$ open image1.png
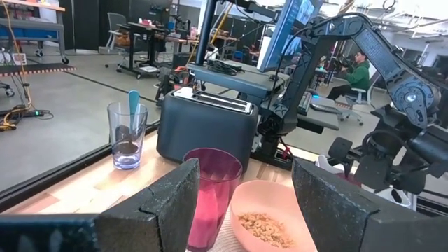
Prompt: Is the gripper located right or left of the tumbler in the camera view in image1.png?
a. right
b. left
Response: a.

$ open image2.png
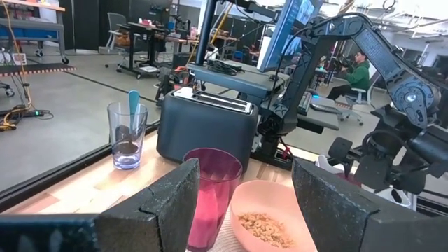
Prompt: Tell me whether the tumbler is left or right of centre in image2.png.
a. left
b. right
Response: a.

